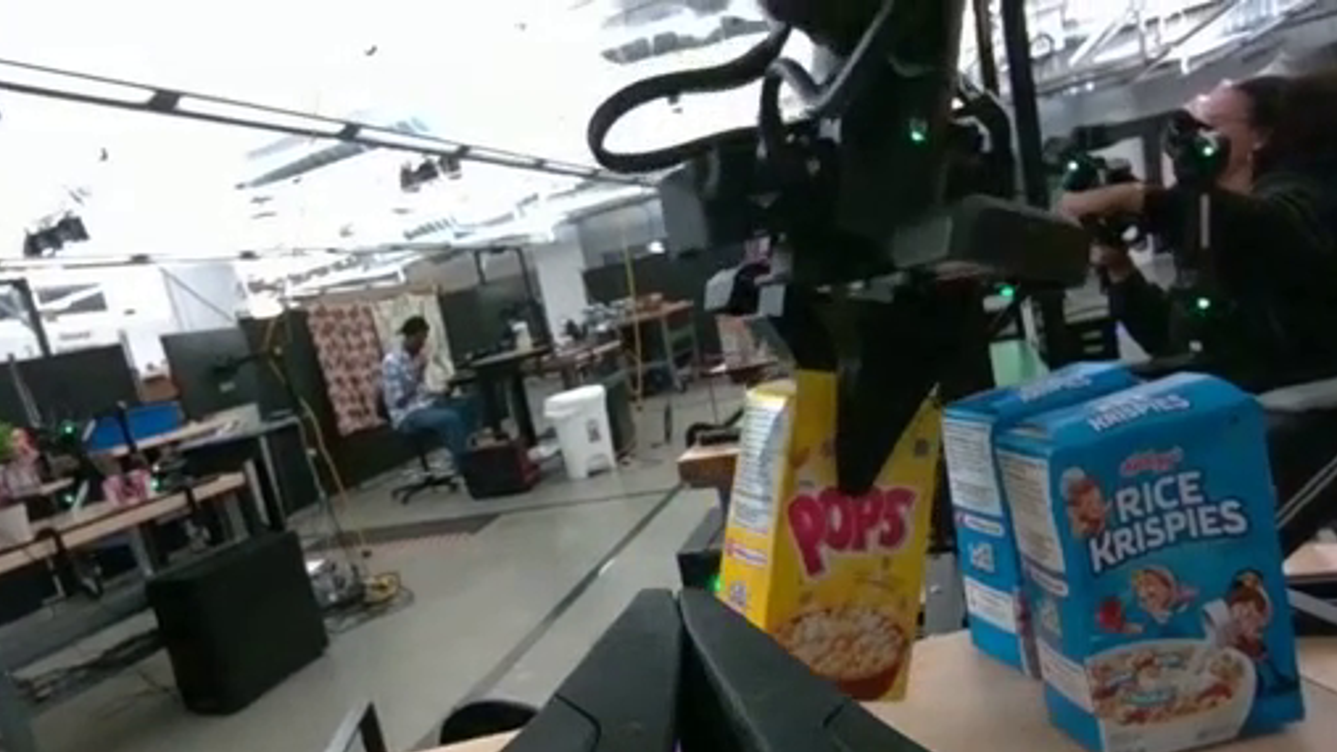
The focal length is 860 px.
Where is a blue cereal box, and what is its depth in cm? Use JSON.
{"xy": [1135, 470], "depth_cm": 29.0}
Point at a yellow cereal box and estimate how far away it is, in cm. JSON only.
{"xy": [824, 550], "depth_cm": 33.2}
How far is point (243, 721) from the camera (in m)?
3.290
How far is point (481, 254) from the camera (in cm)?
572.2
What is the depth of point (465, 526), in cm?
559.0
